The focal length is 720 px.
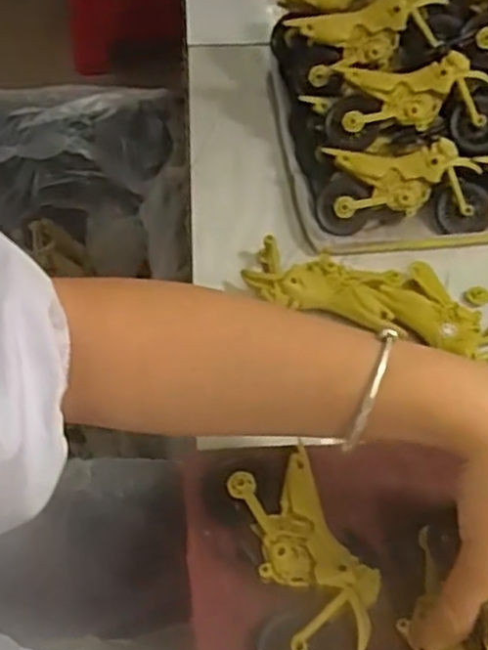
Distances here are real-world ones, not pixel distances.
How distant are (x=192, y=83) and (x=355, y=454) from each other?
357mm

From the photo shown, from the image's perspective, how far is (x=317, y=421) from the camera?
12.05 inches

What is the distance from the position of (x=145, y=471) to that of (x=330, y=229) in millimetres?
212

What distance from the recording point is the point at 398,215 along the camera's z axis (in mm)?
497

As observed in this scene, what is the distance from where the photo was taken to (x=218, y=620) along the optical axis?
0.34 m

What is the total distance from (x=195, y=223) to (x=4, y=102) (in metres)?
0.32

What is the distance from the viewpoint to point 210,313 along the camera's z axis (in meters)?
0.31

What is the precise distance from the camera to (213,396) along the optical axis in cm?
30.7

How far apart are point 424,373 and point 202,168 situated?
1.025 ft

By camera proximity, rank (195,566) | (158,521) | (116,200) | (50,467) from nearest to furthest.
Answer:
1. (50,467)
2. (195,566)
3. (158,521)
4. (116,200)

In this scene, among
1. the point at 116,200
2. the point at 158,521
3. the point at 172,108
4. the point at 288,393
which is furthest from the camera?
the point at 116,200

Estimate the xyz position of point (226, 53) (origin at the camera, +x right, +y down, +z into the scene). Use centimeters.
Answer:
(-1.5, -23.6, 62.5)

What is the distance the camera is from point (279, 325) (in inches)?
12.05

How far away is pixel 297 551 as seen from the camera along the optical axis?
34.8 cm

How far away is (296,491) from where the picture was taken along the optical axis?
14.42 inches

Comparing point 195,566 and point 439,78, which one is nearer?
point 195,566

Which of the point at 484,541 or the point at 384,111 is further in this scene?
the point at 384,111

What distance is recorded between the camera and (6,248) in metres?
0.28

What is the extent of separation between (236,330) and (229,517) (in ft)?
0.39

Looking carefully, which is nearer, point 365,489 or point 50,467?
point 50,467

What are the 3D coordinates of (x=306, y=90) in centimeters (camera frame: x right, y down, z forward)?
(4.4, -16.6, 51.1)

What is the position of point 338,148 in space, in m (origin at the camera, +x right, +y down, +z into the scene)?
(0.064, -0.120, 0.489)

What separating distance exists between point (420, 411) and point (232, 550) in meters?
0.14
